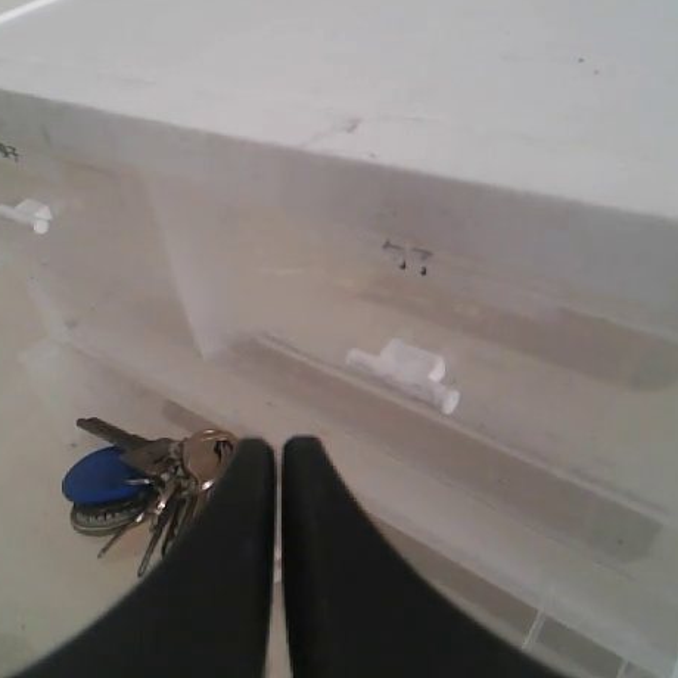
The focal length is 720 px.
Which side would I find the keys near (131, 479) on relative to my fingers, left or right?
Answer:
Left
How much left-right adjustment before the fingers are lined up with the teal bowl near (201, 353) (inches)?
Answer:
I don't see any teal bowl in this image.
